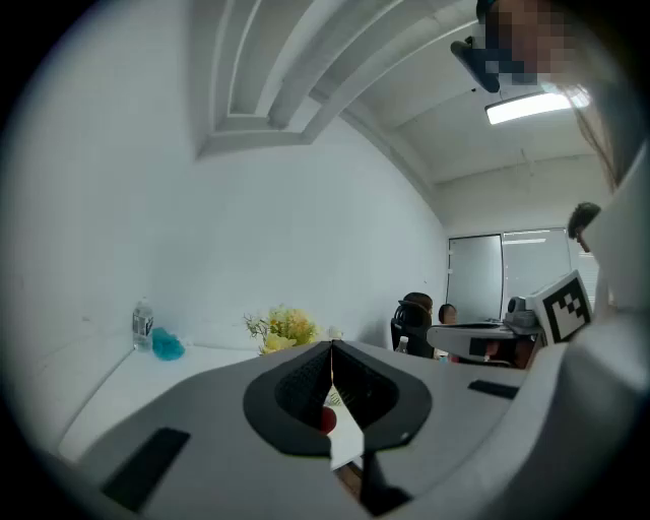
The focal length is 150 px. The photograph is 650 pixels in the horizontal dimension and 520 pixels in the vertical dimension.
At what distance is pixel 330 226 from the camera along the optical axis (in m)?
0.903

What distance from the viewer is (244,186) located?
2.074 feet

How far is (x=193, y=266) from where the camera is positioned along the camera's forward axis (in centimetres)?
51.1

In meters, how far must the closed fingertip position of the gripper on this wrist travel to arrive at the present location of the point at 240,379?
0.074

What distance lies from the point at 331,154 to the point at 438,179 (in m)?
2.280

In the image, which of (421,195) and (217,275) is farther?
(421,195)

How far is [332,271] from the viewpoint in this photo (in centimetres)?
90.1

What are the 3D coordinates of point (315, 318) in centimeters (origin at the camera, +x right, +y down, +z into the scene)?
(-7.3, 33.0, 82.6)

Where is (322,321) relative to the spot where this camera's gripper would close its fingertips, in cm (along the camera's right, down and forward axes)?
(-4.3, 30.4, 74.0)

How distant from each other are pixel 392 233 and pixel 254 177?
1.123 metres

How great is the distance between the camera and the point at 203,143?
1.649 ft

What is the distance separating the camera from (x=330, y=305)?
34.85 inches

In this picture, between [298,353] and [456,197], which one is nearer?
[298,353]

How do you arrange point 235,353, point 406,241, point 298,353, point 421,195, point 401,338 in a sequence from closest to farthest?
point 298,353
point 235,353
point 401,338
point 406,241
point 421,195

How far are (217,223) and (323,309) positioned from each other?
27.27 inches

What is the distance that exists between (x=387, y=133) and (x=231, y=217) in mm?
2025

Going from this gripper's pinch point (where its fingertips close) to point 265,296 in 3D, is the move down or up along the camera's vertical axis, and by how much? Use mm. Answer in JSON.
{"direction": "down", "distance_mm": 118}

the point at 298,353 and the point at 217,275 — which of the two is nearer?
the point at 298,353

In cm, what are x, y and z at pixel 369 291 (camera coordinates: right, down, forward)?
(29.5, 23.4, 107.6)

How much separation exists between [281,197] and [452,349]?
83.3 cm

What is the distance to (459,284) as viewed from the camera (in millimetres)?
1885

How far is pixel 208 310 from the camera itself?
53.6cm

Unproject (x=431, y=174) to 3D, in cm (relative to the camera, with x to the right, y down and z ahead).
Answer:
(172.8, -144.6, 209.6)

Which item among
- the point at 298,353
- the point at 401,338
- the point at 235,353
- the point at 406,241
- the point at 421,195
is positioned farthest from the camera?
the point at 421,195

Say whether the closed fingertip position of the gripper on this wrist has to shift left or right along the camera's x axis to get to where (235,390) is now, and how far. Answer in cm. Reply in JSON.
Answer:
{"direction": "left", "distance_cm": 4.6}

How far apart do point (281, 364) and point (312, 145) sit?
43.71 inches

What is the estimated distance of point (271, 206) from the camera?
2.327ft
